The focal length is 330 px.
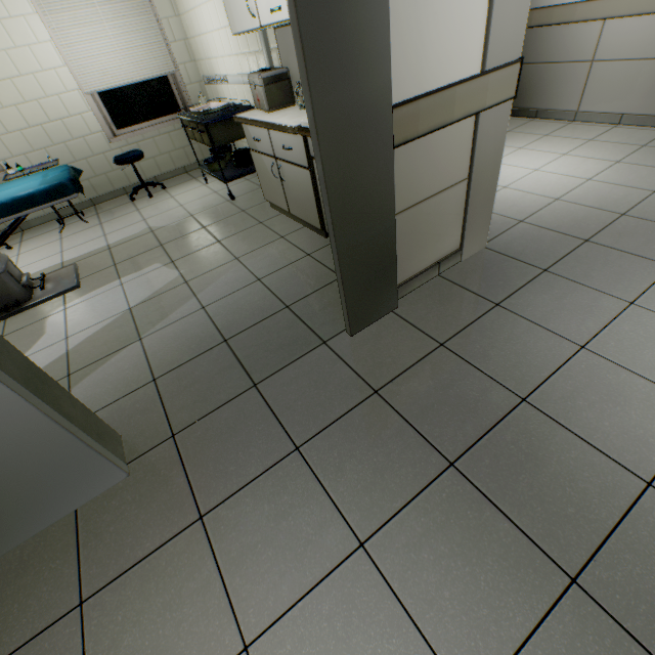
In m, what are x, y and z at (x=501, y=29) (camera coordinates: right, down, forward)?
(0.86, -1.47, 1.61)

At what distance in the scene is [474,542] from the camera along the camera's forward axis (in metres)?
1.21

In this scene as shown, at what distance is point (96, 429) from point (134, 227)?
3329 millimetres

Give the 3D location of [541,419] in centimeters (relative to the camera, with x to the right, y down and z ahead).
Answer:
(98, 42, 150)

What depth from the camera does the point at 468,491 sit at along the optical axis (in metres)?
1.33

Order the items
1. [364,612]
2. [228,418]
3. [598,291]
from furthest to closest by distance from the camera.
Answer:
[598,291], [228,418], [364,612]

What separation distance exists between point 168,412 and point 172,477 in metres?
0.41

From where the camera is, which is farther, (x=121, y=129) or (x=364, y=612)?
(x=121, y=129)

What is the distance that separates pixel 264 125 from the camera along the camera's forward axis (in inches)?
108

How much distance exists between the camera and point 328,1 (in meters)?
1.10

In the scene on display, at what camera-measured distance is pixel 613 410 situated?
1470 mm

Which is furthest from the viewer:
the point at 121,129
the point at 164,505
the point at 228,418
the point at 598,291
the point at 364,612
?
the point at 121,129

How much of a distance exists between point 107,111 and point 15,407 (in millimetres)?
5347

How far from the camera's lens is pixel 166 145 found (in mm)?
5230

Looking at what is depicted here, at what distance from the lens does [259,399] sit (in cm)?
185

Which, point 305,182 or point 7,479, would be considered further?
point 305,182

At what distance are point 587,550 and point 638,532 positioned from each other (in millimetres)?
193

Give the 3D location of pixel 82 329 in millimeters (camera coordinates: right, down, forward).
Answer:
(-1995, 12, 2666)

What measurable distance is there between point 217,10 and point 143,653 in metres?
5.38

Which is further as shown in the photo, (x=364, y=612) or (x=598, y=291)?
(x=598, y=291)

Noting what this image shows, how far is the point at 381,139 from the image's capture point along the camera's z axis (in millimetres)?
1481

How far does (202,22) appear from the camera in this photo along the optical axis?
4125 mm

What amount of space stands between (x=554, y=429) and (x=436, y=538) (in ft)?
2.37
